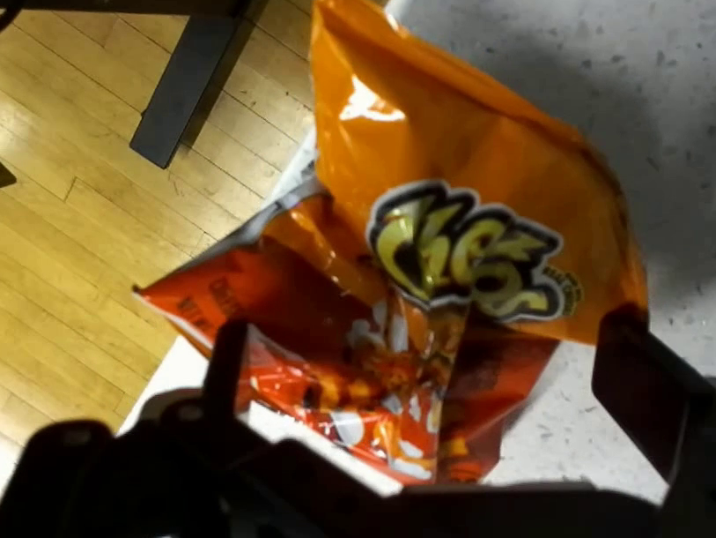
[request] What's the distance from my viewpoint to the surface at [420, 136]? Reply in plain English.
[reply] 0.131 m.
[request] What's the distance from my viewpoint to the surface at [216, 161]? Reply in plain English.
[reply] 1.109 m.
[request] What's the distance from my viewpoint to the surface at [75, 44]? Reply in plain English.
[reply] 1.071 m.
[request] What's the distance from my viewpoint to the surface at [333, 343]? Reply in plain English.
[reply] 0.155 m.
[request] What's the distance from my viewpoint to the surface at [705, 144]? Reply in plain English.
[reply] 0.170 m.
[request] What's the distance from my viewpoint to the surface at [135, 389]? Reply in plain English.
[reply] 1.302 m.
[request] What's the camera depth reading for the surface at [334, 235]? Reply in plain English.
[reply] Close to 0.152 m.
